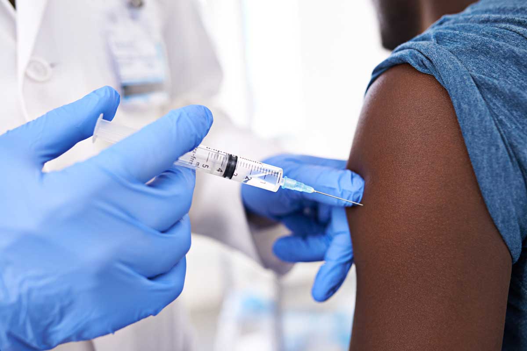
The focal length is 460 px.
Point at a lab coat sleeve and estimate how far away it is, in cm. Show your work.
Pixel: (227, 198)
Endpoints: (216, 109), (264, 266)
Size in the image = √((264 − 216)² + (266 − 109)²) = 164 px
Actual size ≈ 14.7 cm
Depth = focal length × actual size / size in the image = 460 × 14.7 / 164 = 41.2 cm
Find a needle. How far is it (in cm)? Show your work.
Pixel: (338, 198)
Endpoints: (313, 191), (363, 205)
Size in the image = √((363 − 313)² + (205 − 191)²) = 52 px
Actual size ≈ 3.2 cm
Depth = focal length × actual size / size in the image = 460 × 3.2 / 52 = 28.3 cm
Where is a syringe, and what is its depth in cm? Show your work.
Pixel: (219, 162)
Endpoints: (95, 129), (360, 205)
Size in the image = √((360 − 95)² + (205 − 129)²) = 276 px
Actual size ≈ 16.6 cm
Depth = focal length × actual size / size in the image = 460 × 16.6 / 276 = 27.7 cm
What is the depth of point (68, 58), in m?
0.338
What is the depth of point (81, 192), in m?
0.222
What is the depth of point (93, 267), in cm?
22.1
